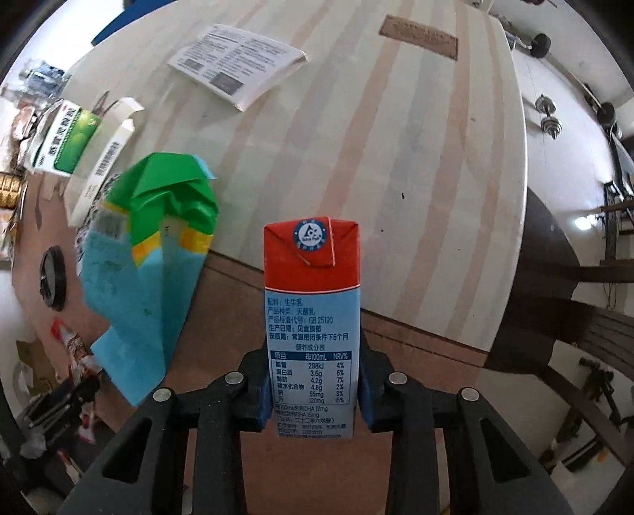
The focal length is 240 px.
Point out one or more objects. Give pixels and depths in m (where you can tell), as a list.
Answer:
- black cup lid (52, 277)
- blue-green bag (147, 269): 0.131 m
- striped table (396, 139): 0.150 m

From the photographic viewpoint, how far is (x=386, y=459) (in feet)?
0.446

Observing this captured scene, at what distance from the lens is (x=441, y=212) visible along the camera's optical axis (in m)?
0.148

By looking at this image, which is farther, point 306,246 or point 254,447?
point 254,447

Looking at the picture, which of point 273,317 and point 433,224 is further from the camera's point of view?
point 433,224

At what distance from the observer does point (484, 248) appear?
14.4 centimetres

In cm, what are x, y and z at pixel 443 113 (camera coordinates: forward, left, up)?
(14.5, -10.2, 12.3)

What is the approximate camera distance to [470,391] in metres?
0.064

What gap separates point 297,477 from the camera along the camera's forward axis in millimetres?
141

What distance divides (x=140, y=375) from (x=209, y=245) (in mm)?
132

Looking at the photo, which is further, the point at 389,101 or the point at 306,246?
the point at 389,101

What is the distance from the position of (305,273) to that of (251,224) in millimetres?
100

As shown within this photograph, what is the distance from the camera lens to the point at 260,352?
0.306 ft

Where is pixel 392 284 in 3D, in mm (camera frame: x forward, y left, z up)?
(153, -51, -10)

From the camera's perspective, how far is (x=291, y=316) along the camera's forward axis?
0.262 ft

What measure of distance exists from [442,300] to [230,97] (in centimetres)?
22.3

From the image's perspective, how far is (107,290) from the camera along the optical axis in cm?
14.5

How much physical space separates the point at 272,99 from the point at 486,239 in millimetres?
194
